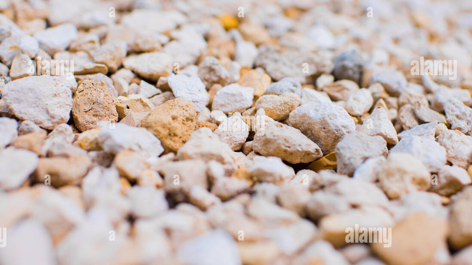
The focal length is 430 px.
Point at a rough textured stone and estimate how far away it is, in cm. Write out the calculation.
Pixel: (39, 100)
Edge pixels: (3, 91), (70, 108)
Size in pixels = √((70 - 3)² + (108 - 91)²) = 69 px
Actual size ≈ 3.1 cm
Depth = focal length · actual size / size in pixels = 430 · 3.1 / 69 = 19.3 cm
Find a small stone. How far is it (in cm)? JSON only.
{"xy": [412, 244], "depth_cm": 14.9}
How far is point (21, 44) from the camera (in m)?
0.218
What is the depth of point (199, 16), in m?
0.281
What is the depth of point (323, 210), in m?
0.164
